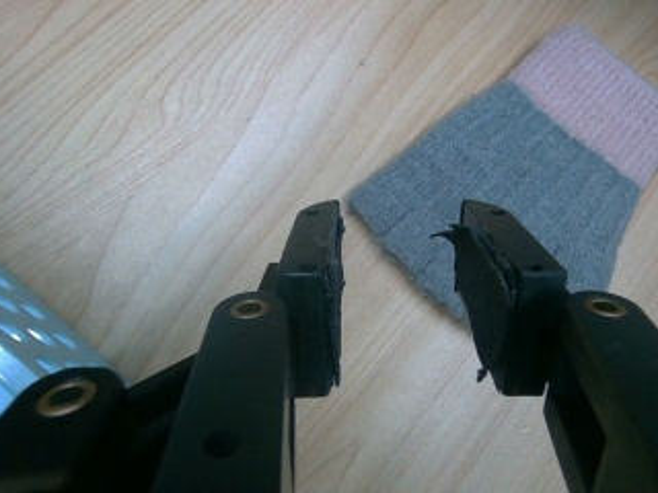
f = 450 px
Estimate how far from the lens the point at [599, 99] is.
21cm
How far away does the point at [496, 42] sit from the point where this was shot?
23cm
Distance of the point at [436, 153] from the lens?
20cm
What's the depth to the point at [75, 177]?
19cm
What is the distance between the camera and the point at [630, 33]?
24cm
Who is nearer to the camera, the point at [149, 432] or the point at [72, 81]?
the point at [149, 432]
distance from the point at [436, 153] to the point at [149, 432]?
17cm
